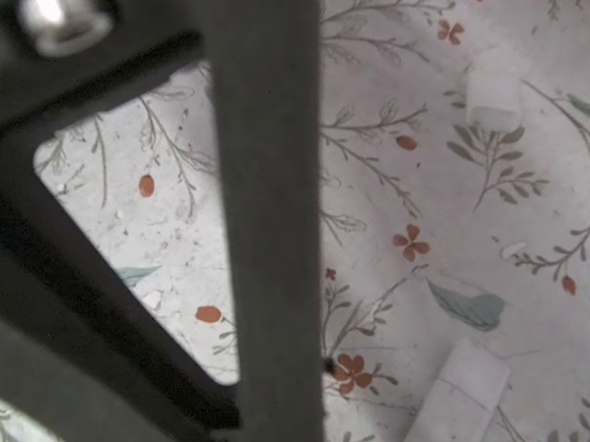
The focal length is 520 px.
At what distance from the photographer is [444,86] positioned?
0.217m

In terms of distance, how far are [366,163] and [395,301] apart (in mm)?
50

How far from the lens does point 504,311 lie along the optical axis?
183mm

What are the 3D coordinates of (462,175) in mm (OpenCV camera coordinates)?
(63, -15, 202)

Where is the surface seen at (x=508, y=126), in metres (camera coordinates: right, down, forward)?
(0.083, -0.034, 0.213)

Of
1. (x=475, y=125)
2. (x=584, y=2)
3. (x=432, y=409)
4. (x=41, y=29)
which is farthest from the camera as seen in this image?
(x=584, y=2)

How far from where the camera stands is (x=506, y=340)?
0.587 feet

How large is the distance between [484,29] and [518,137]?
0.162 ft

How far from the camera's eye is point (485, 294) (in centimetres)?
18.5

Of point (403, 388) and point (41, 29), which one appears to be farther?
point (403, 388)

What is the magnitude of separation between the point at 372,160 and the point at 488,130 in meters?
0.049

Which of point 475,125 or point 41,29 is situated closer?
point 41,29

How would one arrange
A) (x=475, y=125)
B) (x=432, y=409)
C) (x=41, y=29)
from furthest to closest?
(x=475, y=125), (x=432, y=409), (x=41, y=29)

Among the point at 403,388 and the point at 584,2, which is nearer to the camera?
the point at 403,388

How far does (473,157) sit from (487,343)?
2.66 inches

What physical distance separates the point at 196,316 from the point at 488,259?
0.344 ft

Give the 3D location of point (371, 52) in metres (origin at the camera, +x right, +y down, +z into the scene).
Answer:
(0.030, -0.063, 0.219)

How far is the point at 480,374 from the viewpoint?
16.5cm

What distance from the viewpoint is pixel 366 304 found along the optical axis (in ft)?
0.583

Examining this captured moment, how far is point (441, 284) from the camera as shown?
0.184 m

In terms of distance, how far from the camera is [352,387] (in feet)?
0.546

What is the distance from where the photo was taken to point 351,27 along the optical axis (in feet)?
0.732

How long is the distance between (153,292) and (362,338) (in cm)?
7.1
